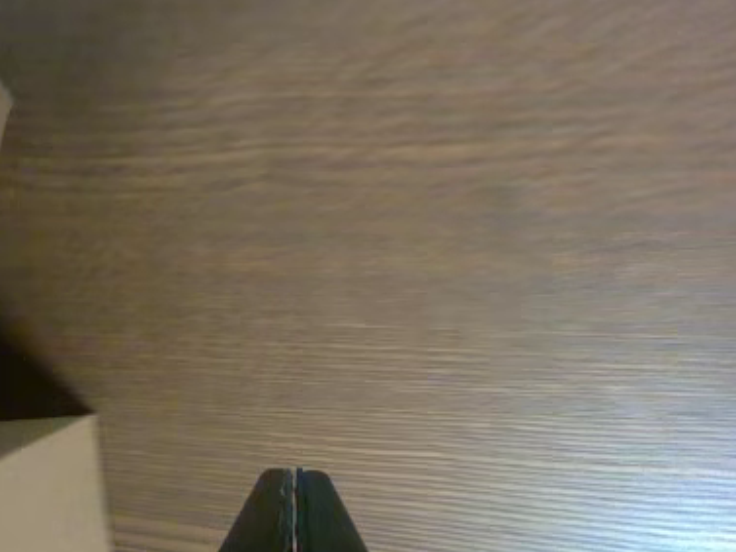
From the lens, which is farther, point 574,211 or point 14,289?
point 14,289

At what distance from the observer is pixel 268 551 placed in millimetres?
67

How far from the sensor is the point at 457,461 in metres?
0.237

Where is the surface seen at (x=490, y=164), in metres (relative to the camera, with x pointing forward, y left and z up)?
(0.231, -0.043, 0.040)

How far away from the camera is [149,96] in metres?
0.241

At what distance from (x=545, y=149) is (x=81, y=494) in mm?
215

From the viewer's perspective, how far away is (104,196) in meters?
0.245

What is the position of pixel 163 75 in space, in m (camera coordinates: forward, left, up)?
(0.240, 0.081, 0.079)

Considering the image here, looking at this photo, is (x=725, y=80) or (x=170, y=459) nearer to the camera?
(x=725, y=80)

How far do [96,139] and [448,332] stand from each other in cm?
15.7

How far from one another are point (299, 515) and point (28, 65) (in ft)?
0.801

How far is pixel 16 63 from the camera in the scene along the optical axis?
246mm

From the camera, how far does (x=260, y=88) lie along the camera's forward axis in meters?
0.237

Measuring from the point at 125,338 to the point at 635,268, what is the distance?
7.54 inches

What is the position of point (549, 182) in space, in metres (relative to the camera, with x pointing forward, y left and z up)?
(0.229, -0.063, 0.033)

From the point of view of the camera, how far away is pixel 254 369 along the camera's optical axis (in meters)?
0.242

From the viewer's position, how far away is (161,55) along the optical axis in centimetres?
24.0

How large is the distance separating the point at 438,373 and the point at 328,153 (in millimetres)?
91

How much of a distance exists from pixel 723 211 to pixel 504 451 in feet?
0.362

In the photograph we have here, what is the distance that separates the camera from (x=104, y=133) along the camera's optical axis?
0.800 ft
